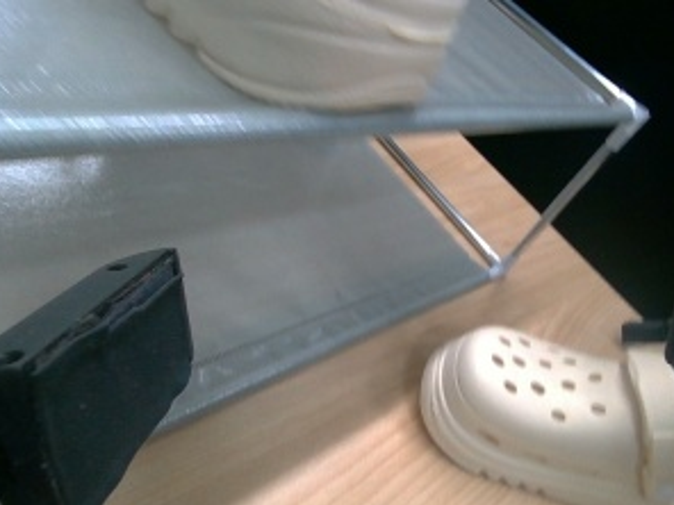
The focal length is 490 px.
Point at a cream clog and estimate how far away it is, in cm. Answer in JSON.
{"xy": [554, 419], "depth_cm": 31.2}
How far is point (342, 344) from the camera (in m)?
0.35
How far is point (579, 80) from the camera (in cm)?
37.1
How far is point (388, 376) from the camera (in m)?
0.36
